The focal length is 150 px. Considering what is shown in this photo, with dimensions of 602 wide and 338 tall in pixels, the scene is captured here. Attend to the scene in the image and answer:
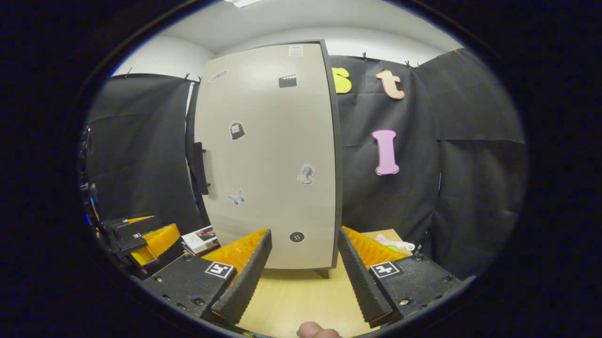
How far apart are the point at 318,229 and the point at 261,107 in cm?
35.0

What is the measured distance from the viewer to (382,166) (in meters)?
0.809

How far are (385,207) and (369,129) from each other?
562 mm

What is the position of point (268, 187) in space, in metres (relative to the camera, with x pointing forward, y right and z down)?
(0.324, -0.073, 0.036)

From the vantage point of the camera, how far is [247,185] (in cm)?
32.2

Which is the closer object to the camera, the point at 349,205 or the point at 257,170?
the point at 257,170

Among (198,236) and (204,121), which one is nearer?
(204,121)

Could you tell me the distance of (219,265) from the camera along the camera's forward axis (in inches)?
2.82

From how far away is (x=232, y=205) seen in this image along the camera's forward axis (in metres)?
0.327

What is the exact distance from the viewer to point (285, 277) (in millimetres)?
431

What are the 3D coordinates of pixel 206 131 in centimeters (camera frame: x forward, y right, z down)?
(30.1, -23.2, -11.4)

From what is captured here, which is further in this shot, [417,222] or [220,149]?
[417,222]

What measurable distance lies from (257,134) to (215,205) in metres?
0.227

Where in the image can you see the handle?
[201,169]

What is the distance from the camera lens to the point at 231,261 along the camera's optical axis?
0.287ft

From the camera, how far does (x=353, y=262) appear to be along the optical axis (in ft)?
0.317

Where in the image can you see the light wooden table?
(291, 295)

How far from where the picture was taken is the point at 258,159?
1.035ft

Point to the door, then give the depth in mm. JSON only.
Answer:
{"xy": [268, 155], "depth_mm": 315}

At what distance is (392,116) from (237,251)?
105.4 cm
